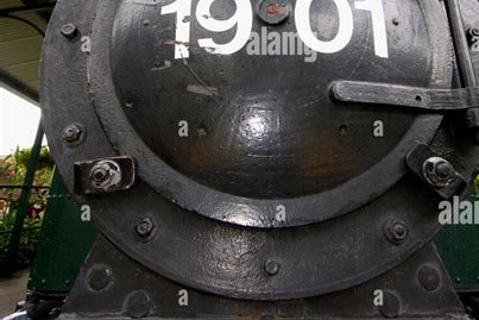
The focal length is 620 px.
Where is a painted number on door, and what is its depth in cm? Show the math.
Pixel: (246, 22)
Edges: (161, 12), (384, 22)
Apparent span = sqrt((384 - 161)**2 + (22 - 12)**2) = 223 px
True span ~ 47.9 cm
Depth = focal length * true span / apparent span = 620 * 47.9 / 223 = 133.2 cm
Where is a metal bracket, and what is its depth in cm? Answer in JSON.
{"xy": [410, 95], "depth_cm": 131.3}
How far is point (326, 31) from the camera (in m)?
1.33
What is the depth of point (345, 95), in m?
1.28
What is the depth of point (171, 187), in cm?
128.8
